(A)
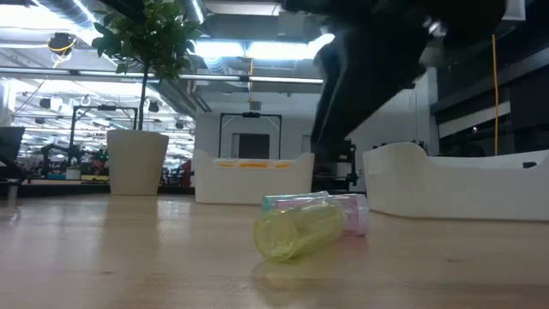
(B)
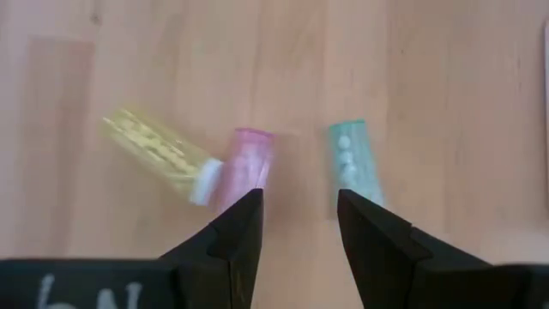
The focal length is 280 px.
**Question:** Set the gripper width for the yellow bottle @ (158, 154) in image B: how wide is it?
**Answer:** 1.0 inches.

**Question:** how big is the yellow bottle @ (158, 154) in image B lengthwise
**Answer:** 2.9 inches.

